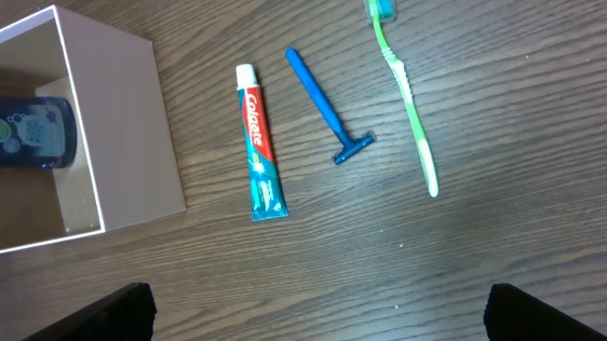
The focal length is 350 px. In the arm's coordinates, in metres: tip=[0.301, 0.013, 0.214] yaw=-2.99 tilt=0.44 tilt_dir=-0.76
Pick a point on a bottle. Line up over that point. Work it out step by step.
Bottle: at (23, 125)
Spot straight below the gripper: (386, 196)
Error right in the picture ≈ -0.361 m
Error up in the picture ≈ 0.062 m
Picture right, in the arm's axes = (cos(yaw), sin(yaw)) = (cos(-2.99), sin(-2.99)) = (-0.989, -0.151)
Picture up, in the arm's axes = (-sin(yaw), cos(yaw)) = (0.151, -0.989)
Move = error right · picture right + error up · picture up = -0.361 · (-0.989, -0.151) + 0.062 · (0.151, -0.989) = (0.366, -0.007) m
Target = tip + move = (0.301, 0.013) + (0.366, -0.007) = (0.667, 0.006) m
Distance to move = √(0.366² + (-0.007)²) = 0.366 m
Already lined up (within 0.02 m)? 0.366 ≥ 0.02, so no
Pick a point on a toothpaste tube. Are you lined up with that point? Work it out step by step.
Toothpaste tube: at (270, 208)
Spot straight below the gripper: (386, 196)
Error right in the picture ≈ -0.107 m
Error up in the picture ≈ -0.016 m
Picture right, in the arm's axes = (cos(yaw), sin(yaw)) = (cos(-2.99), sin(-2.99)) = (-0.989, -0.151)
Picture up, in the arm's axes = (-sin(yaw), cos(yaw)) = (0.151, -0.989)
Move = error right · picture right + error up · picture up = -0.107 · (-0.989, -0.151) + (-0.016) · (0.151, -0.989) = (0.103, 0.032) m
Target = tip + move = (0.301, 0.013) + (0.103, 0.032) = (0.404, 0.045) m
Distance to move = √(0.103² + 0.032²) = 0.108 m
Lined up (within 0.02 m)? 0.108 ≥ 0.02, so no
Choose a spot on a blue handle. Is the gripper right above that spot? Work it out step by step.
Blue handle: at (297, 64)
Spot straight below the gripper: (386, 196)
Error right in the picture ≈ -0.081 m
Error up in the picture ≈ 0.118 m
Picture right, in the arm's axes = (cos(yaw), sin(yaw)) = (cos(-2.99), sin(-2.99)) = (-0.989, -0.151)
Picture up, in the arm's axes = (-sin(yaw), cos(yaw)) = (0.151, -0.989)
Move = error right · picture right + error up · picture up = -0.081 · (-0.989, -0.151) + 0.118 · (0.151, -0.989) = (0.098, -0.104) m
Target = tip + move = (0.301, 0.013) + (0.098, -0.104) = (0.399, -0.091) m
Distance to move = √(0.098² + (-0.104)²) = 0.143 m
Lined up (within 0.02 m)? 0.143 ≥ 0.02, so no
